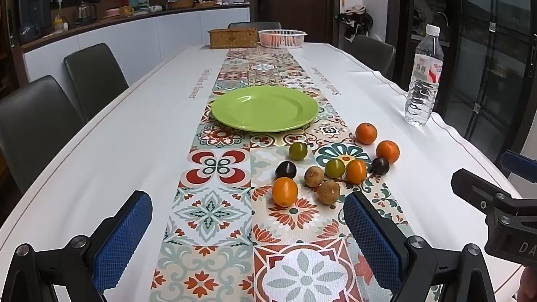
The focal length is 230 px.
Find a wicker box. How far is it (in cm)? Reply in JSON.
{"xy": [234, 38], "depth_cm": 116.0}
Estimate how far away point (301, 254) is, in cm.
20.5
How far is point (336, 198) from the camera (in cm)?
25.3
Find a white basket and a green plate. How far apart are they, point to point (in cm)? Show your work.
White basket: pixel (282, 38), depth ≈ 111.5 cm
Green plate: pixel (265, 108), depth ≈ 49.3 cm
Difference in the image plane ≈ 42.9 cm
Depth difference = 111.5 - 49.3 = 62.2 cm
Total distance = √(difference in the image plane² + depth difference²) = √(42.9² + 62.2²) = 75.6 cm
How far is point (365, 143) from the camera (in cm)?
36.3
